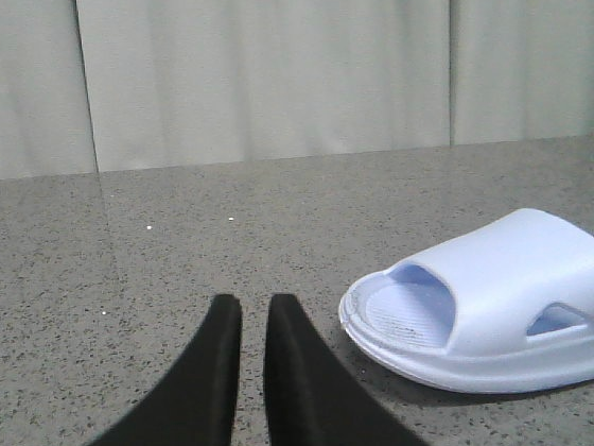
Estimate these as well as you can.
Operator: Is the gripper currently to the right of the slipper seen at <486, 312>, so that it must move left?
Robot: no
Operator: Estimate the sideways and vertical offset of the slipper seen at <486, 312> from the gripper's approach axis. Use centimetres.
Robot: right: 10.5 cm / down: 6.5 cm
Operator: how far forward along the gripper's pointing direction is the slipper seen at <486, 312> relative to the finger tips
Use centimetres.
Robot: 10.1 cm
